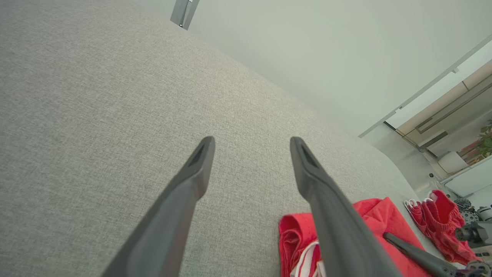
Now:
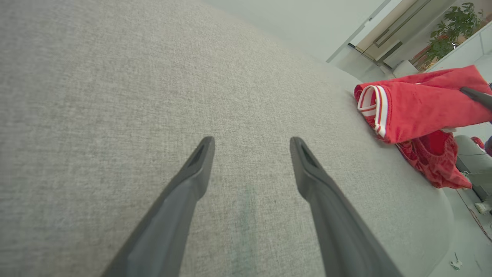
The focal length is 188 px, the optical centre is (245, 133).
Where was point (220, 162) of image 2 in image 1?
[278, 166]
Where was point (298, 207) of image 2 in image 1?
hidden
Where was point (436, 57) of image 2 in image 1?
[488, 153]
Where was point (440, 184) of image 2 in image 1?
[452, 258]
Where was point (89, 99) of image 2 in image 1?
[231, 123]
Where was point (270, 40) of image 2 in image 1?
[312, 112]
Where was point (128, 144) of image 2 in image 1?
[243, 144]
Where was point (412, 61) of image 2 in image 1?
[460, 153]
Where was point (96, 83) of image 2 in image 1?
[233, 117]
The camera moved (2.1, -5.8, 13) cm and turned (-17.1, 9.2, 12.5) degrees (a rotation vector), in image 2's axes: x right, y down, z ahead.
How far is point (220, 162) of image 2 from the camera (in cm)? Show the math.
Match in image 1: (278, 166)
Lens distortion: small
With the camera's turn undone = (278, 166) rotated by (17.1, -9.2, -12.5) degrees = (248, 105)
Parallax in y = 105 - 162 = -57 px
Pixels from centre = 105 - 133 = -28 px
Depth = (focal length * move down - pixels from centre * move ahead) / parallax = (188 * (-5.8) - (-28) * 13) / (-57) = (-1090.4 - (-364)) / (-57) = -726.4 / (-57) = 12.7 cm
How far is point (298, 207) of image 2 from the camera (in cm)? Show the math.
Match in image 1: hidden, so can't triangulate
Depth by eye ~ 14.6 cm
